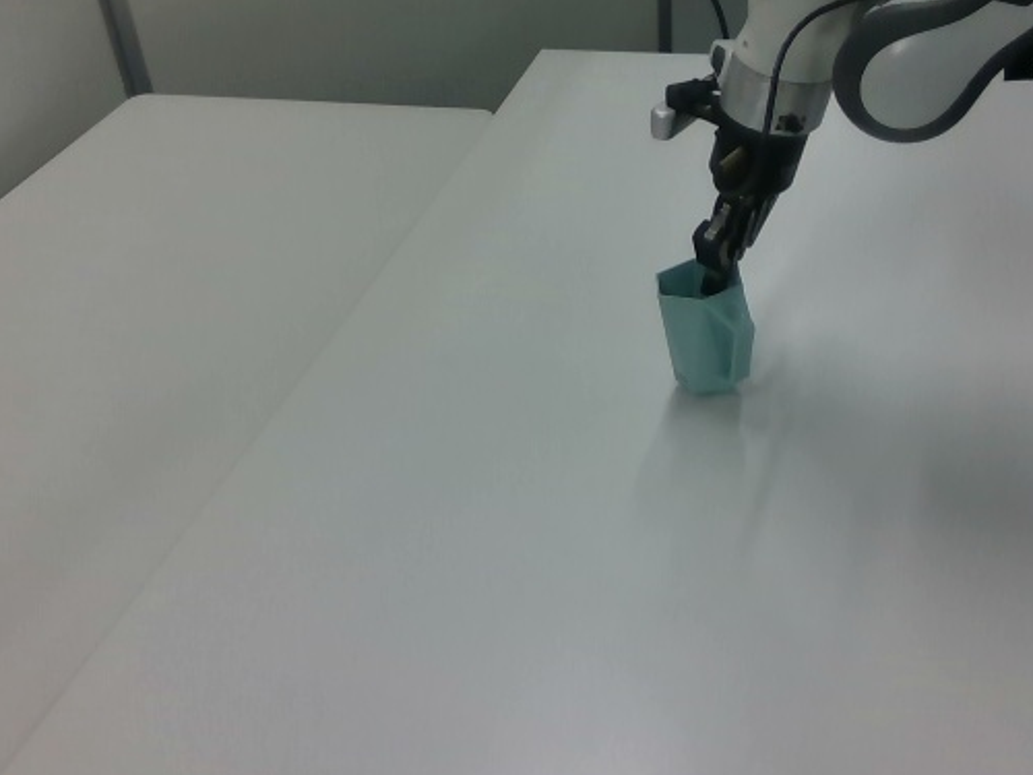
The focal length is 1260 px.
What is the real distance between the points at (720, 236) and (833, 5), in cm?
21.1
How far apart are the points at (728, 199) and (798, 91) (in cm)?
11.7
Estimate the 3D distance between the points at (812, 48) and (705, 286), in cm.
25.6
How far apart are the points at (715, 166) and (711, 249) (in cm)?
7.2
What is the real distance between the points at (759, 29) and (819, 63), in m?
0.054
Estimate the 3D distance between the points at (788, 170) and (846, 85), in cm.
15.3
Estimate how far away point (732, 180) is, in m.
1.073
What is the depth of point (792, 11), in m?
0.965
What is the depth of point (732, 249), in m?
1.129
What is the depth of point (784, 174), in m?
1.066
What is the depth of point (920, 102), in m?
0.889
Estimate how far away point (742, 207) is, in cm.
109.2
